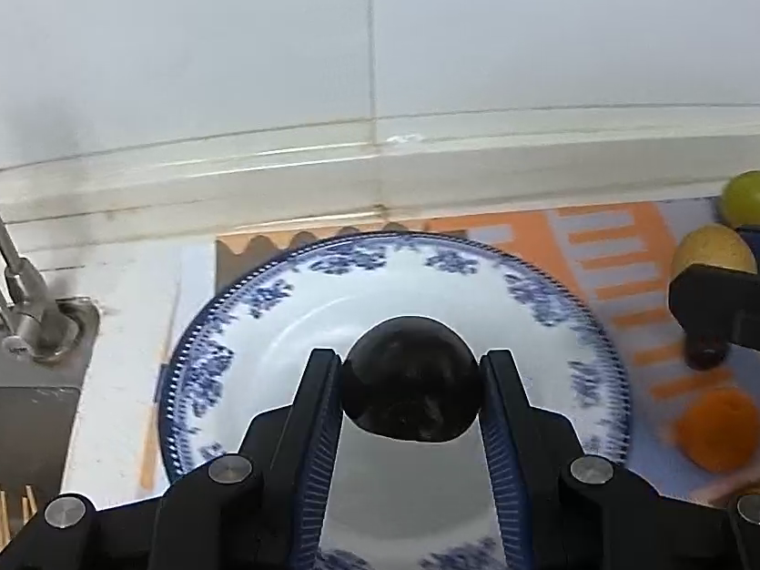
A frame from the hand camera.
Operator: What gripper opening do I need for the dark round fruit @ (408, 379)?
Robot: 3.0 cm
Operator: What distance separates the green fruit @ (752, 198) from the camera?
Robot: 33.2 cm
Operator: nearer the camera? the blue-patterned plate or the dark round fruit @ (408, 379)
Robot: The dark round fruit
